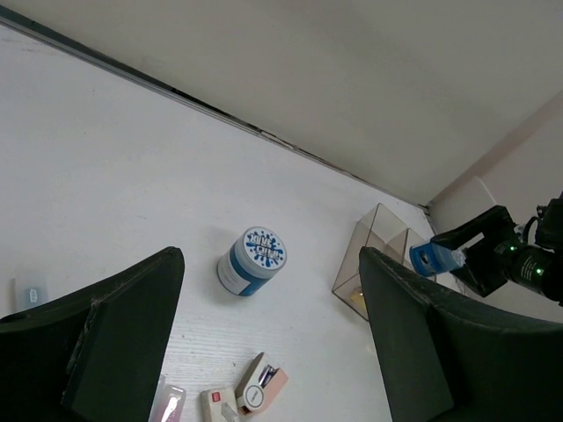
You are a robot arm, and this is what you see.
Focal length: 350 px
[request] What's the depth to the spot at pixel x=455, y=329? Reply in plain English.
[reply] Relative to the camera, the spot at pixel x=455, y=329 sits at a depth of 6.6cm.
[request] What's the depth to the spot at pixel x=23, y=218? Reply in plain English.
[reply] Relative to the camera, the spot at pixel x=23, y=218 sits at a depth of 35.0cm.
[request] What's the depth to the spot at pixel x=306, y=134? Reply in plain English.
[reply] Relative to the camera, the spot at pixel x=306, y=134 sits at a depth of 74.8cm.
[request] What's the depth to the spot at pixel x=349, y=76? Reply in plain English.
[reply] Relative to the camera, the spot at pixel x=349, y=76 sits at a depth of 65.4cm.
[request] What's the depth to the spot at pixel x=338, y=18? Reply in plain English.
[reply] Relative to the camera, the spot at pixel x=338, y=18 sits at a depth of 57.1cm.
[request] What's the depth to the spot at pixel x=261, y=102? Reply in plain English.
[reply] Relative to the camera, the spot at pixel x=261, y=102 sits at a depth of 67.6cm.
